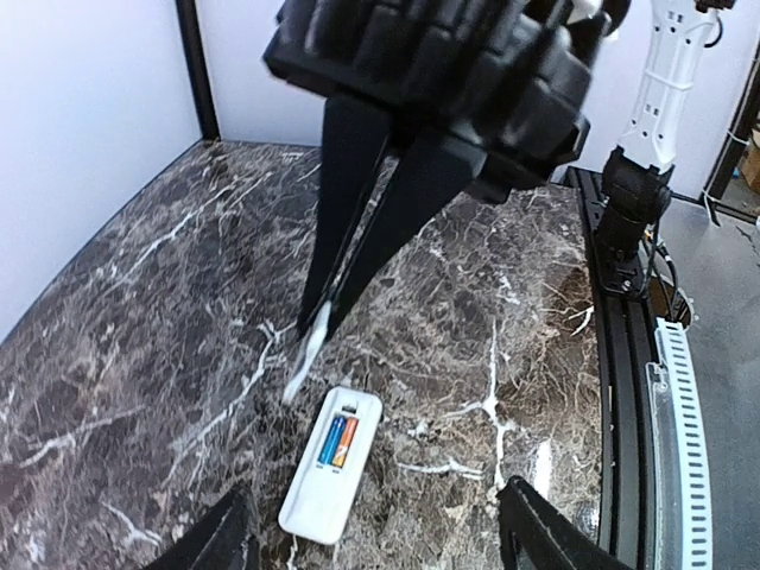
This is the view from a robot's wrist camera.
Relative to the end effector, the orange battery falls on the left.
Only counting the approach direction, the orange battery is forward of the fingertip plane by 165 millimetres.
